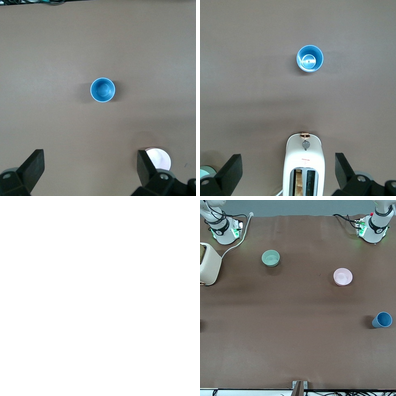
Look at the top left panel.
Looking at this photo, what's the depth of the pale pink bowl at column 160, row 158 in mm?

I'd say 629 mm.

Which is the closer of the two, the point at column 170, row 27 or the point at column 138, row 156?

The point at column 138, row 156 is nearer.

Determine whether the point at column 26, row 164 is positioned farther from the camera than the point at column 49, row 114.

No

Estimate how far from the lens the point at column 13, row 84 is. Answer in mm.

Looks like 652 mm.

Could you work out the distance between the pale pink bowl at column 160, row 158 and the point at column 138, row 156 in mm?

The distance is about 564 mm.

